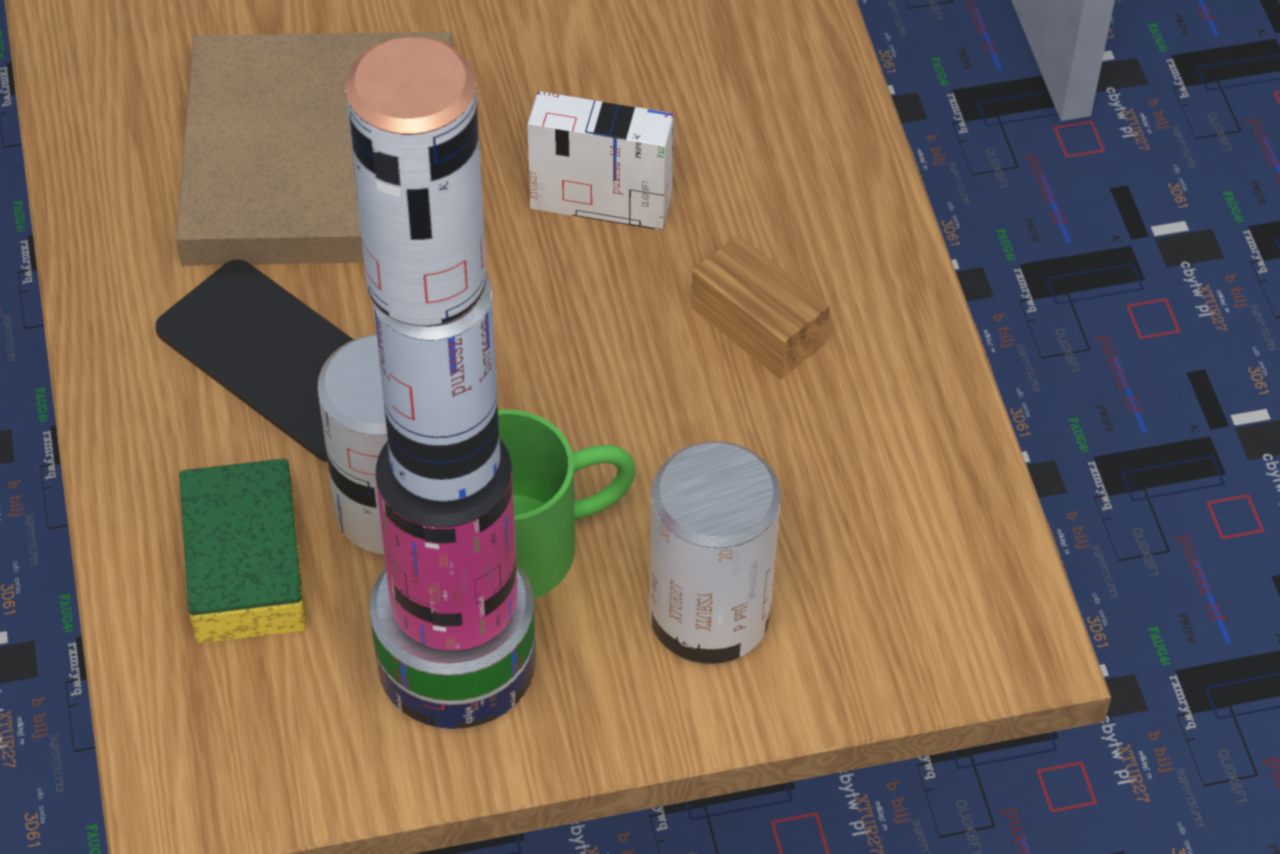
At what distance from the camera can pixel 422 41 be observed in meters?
1.158

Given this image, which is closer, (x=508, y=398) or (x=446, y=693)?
(x=446, y=693)

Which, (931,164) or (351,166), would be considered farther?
(931,164)

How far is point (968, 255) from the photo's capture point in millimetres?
2854

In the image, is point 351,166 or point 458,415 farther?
point 351,166

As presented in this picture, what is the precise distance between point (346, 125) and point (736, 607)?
430mm

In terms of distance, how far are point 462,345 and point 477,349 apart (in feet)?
0.041

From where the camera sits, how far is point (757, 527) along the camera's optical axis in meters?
1.428

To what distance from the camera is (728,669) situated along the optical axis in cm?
151.9

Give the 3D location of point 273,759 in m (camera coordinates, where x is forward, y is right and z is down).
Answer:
(1.484, -0.193, 0.175)

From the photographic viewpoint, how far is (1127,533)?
104.63 inches

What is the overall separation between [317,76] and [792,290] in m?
0.335

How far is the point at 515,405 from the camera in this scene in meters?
1.621

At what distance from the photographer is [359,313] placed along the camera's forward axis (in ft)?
5.443

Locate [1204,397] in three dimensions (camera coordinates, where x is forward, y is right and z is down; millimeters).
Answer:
(2752, 550, -29)

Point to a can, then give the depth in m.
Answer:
(713, 551), 1.427 m

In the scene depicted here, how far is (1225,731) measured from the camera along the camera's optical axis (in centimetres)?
253.3

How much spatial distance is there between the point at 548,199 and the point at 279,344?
18.8 cm
